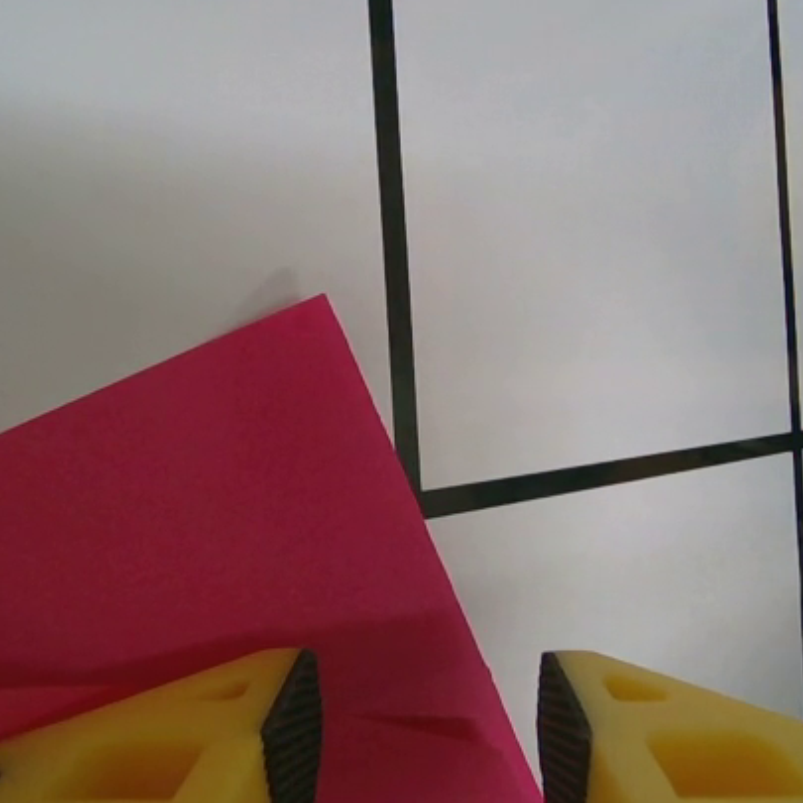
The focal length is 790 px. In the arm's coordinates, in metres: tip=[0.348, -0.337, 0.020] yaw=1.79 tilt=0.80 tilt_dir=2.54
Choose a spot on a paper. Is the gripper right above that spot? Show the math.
Paper: at (211, 512)
Where the gripper would land: (386, 668)
Offset right in the image ≈ -0.023 m
Offset up in the image ≈ 0.021 m
Image right, in the arm's axes = (cos(yaw), sin(yaw)) = (cos(1.79), sin(1.79)) = (-0.217, 0.976)
Image up, in the arm's axes = (-sin(yaw), cos(yaw)) = (-0.976, -0.217)
Move = offset right × image right + offset up × image up = -0.023 × (-0.217, 0.976) + 0.021 × (-0.976, -0.217) = (-0.016, -0.027) m
New position = tip + move = (0.348, -0.337) + (-0.016, -0.027) = (0.332, -0.364) m
Distance to move = √((-0.016)² + (-0.027)²) = 0.031 m
Lined up (within 0.02 m)? 0.031 ≥ 0.02, so no
